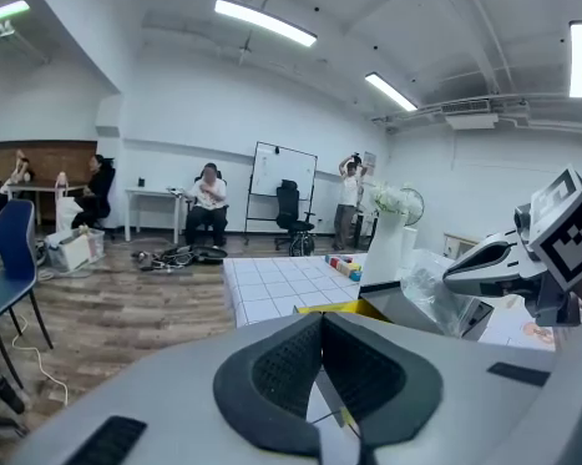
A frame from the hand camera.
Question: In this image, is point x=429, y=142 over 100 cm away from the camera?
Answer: Yes.

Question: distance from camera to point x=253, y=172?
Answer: Approximately 3.135 m.

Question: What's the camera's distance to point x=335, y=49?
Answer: Approximately 2.165 m.

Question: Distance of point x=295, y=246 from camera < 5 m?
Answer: Yes.

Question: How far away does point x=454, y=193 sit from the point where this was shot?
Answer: Approximately 2.864 m.

